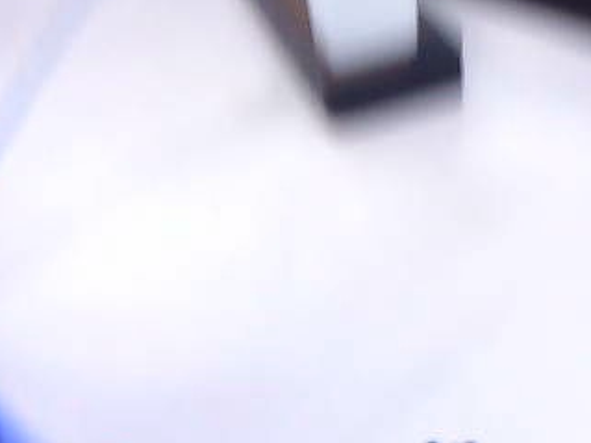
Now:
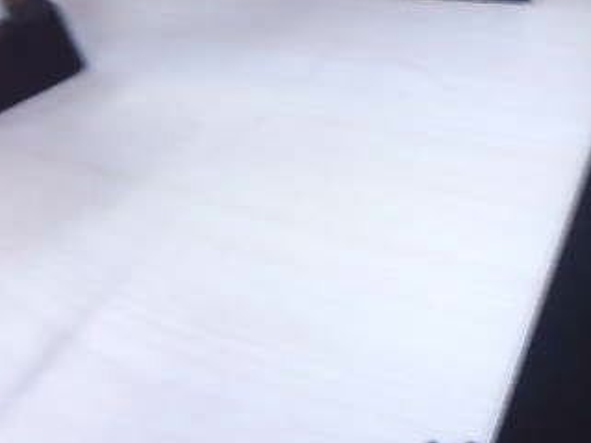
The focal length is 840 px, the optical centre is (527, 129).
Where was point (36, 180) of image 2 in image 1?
[415, 196]
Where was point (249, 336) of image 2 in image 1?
out of view
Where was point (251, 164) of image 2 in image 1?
out of view
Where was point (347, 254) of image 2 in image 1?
out of view
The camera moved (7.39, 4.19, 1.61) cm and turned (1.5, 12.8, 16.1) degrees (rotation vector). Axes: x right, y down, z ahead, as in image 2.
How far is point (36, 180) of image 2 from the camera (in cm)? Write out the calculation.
Match in image 1: (415, 196)
Lens distortion: small
With the camera's turn undone = (415, 196) rotated by (-1.5, -12.8, -16.1) degrees = (245, 280)
Disparity in x = 245 − 36 = 209 px
Pixels from centre = 245 − 527 = -282 px
Depth = (focal length × move right − pixels from centre × move ahead) / disparity = (840 × 7.39 − (-282) × 1.61) / 209 = (6207.6 − (-454.02)) / 209 = 6661.62 / 209 = 31.9 cm
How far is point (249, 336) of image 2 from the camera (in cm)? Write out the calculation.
Match in image 1: out of view, so can't triangulate
Depth by eye ≈ 25.7 cm
